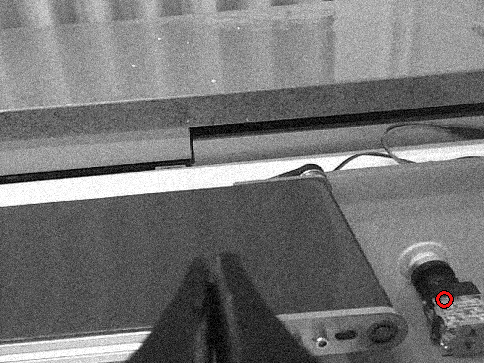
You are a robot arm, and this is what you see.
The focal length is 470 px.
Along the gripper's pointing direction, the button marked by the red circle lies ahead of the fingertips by 13 centimeters.
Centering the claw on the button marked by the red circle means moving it 13 centimeters to the right and 10 centimeters down.
